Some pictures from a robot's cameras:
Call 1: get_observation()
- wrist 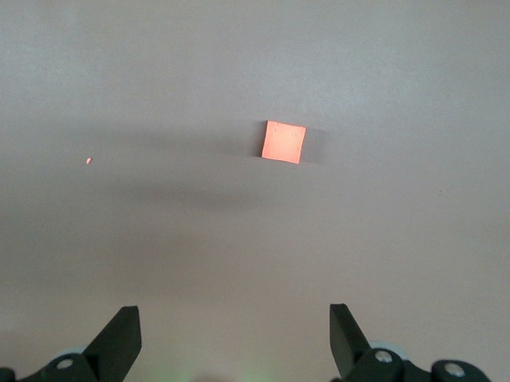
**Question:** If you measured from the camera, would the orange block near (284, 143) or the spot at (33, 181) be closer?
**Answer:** The orange block near (284, 143)

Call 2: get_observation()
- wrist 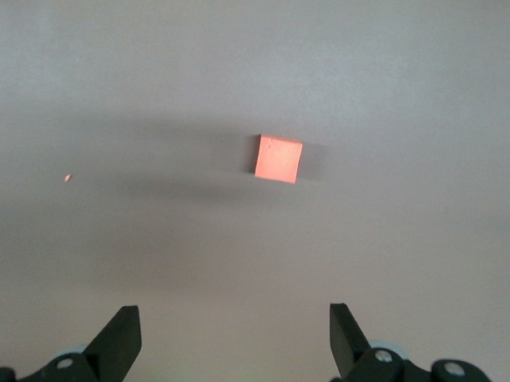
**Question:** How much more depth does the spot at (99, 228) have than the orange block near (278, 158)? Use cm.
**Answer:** 10.6 centimeters

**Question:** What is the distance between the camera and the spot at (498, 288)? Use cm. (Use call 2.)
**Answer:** 58.4 centimeters

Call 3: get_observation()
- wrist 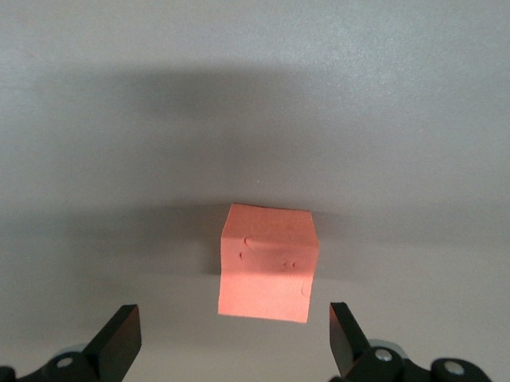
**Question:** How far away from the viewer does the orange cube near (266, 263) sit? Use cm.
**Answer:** 21.6 centimeters

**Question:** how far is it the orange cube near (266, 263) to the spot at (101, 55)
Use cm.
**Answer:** 19.1 centimeters

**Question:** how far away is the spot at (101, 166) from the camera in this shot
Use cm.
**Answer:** 26.3 centimeters

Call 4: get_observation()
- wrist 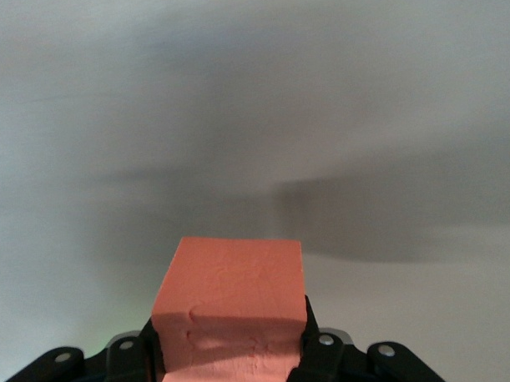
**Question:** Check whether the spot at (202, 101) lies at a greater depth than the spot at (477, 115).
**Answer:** Yes

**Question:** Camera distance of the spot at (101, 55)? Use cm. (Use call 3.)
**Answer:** 23.4 centimeters

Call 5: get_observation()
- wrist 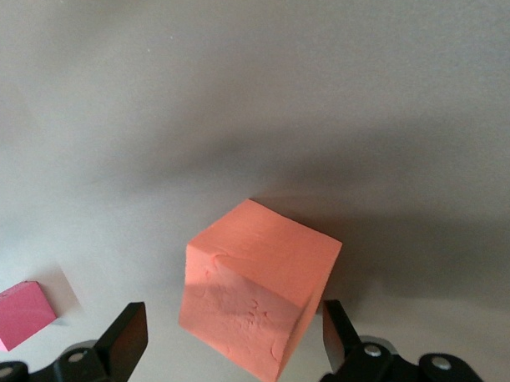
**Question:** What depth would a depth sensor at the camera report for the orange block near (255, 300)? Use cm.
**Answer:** 12.4 centimeters

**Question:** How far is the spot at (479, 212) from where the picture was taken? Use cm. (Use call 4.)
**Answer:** 19.8 centimeters

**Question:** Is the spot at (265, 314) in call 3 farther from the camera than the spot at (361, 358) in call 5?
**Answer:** Yes

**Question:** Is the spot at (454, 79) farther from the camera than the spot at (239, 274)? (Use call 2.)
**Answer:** No

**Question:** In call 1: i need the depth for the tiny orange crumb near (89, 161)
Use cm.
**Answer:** 61.0 centimeters

